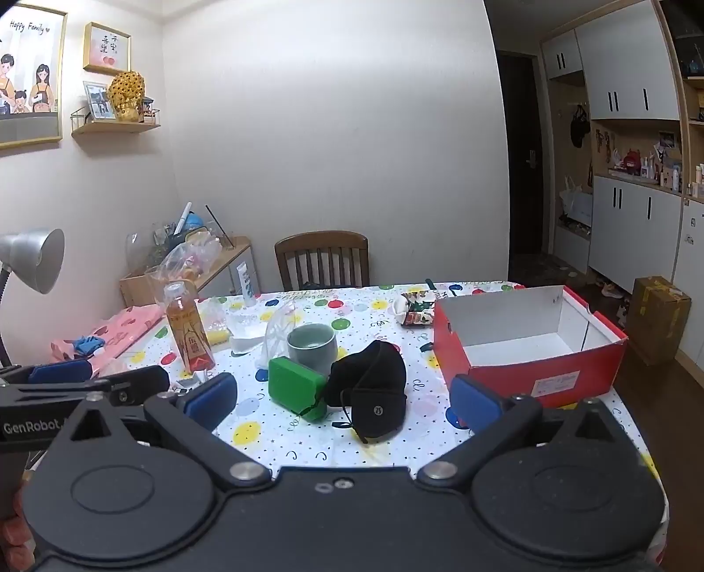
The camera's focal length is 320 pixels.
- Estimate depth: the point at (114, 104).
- 82.9 cm.
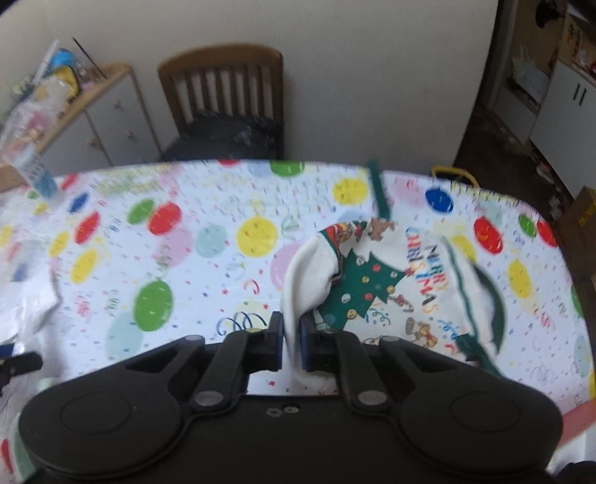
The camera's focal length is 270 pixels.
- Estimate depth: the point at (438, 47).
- 63.3 cm.
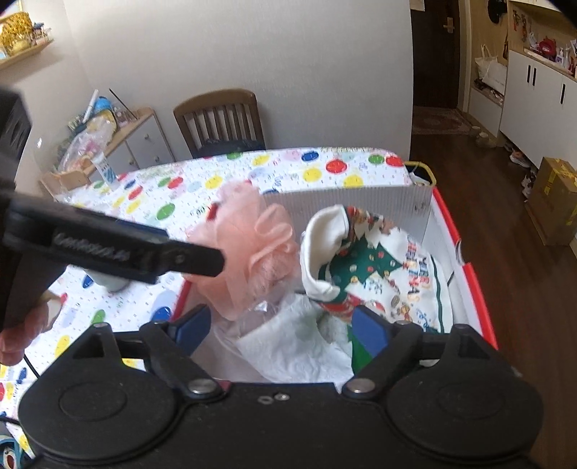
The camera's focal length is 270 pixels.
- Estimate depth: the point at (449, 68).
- 191.8 cm.
